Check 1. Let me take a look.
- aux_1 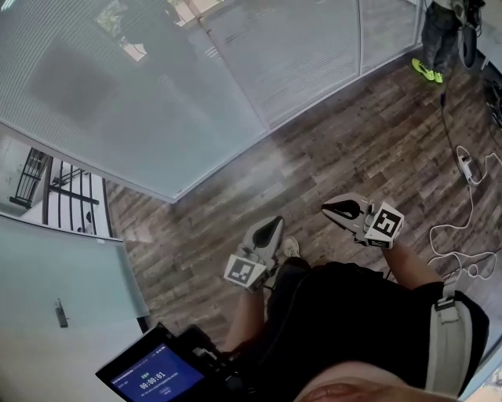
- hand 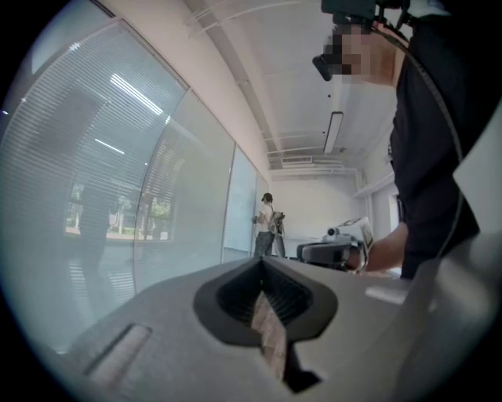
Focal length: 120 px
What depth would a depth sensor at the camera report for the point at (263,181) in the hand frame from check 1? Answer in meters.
Relative to the camera, the point at (263,181) in the hand frame from check 1 sits at a depth of 3.11 m.
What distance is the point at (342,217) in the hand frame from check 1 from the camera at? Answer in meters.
The point at (342,217) in the hand frame from check 1 appears at a camera distance of 2.83 m.
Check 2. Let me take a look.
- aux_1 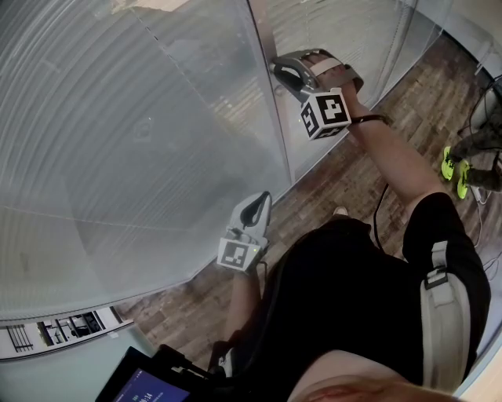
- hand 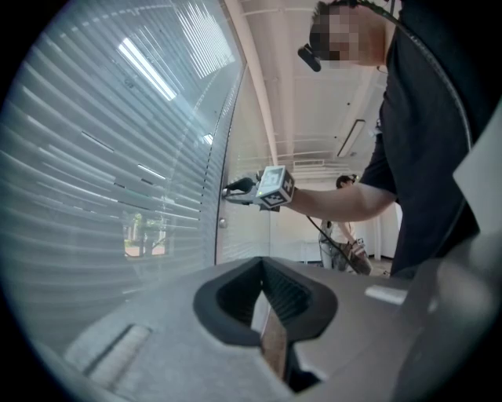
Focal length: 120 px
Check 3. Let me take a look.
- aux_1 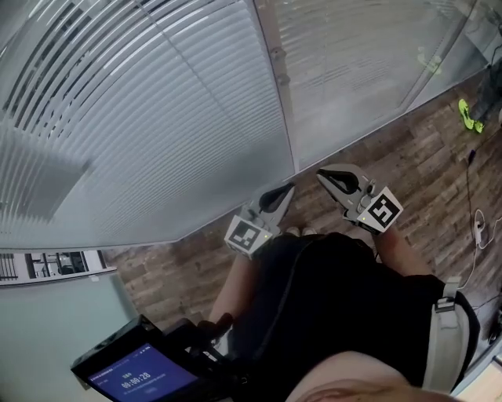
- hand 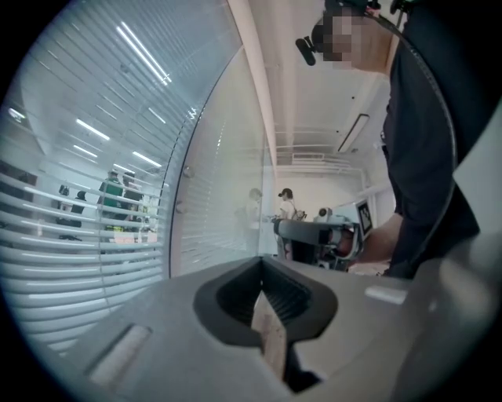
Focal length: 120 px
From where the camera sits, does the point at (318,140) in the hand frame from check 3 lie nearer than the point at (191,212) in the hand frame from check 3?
nope
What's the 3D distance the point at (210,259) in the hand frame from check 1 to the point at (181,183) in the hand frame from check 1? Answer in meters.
The 3D distance between the point at (210,259) in the hand frame from check 1 and the point at (181,183) in the hand frame from check 1 comes to 0.90 m.
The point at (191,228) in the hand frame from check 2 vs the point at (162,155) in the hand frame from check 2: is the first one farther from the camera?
yep
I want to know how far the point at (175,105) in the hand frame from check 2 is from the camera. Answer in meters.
The range from the camera to the point at (175,105) in the hand frame from check 2 is 0.20 m.
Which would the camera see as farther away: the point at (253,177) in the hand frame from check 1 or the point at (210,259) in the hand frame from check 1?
For the point at (253,177) in the hand frame from check 1 versus the point at (210,259) in the hand frame from check 1, the deeper object is the point at (253,177) in the hand frame from check 1.
